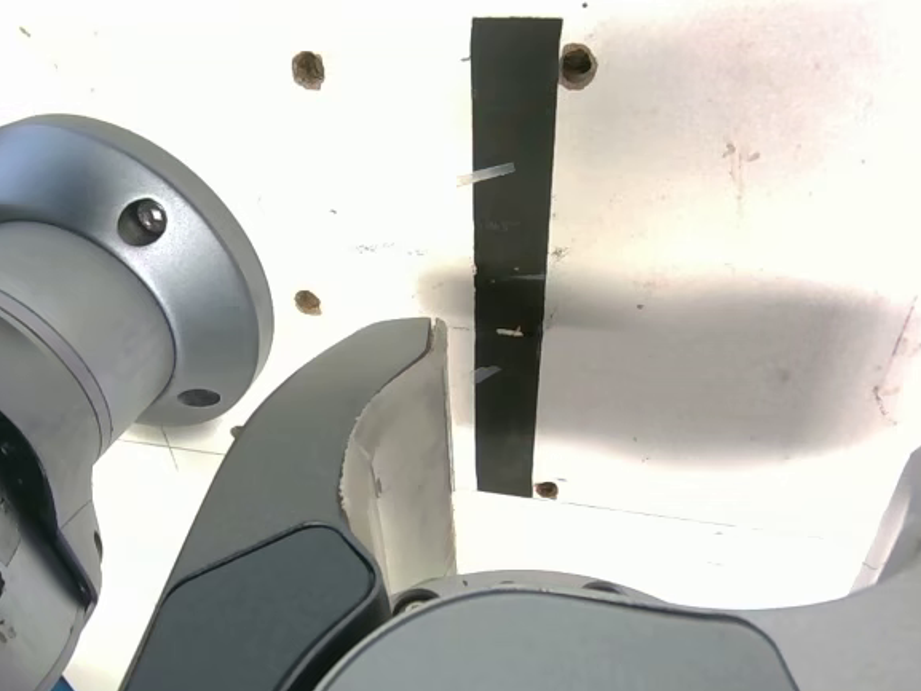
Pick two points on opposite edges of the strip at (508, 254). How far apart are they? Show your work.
Actual size ≈ 2.0 cm
Endpoints: (474, 253), (546, 257)
Size in pixels = √((546 - 474)² + (257 - 253)²) = 72 px
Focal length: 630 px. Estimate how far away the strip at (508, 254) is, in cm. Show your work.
Depth = focal length × actual size / size in pixels = 630 × 2.0 / 72 = 17.5 cm
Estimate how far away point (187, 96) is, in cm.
16.3
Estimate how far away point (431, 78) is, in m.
0.148
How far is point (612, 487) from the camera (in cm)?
21.3
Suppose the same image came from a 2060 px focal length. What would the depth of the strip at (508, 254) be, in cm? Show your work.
Depth = focal length × actual size / size in pixels = 2060 × 2.0 / 72 = 57.2 cm
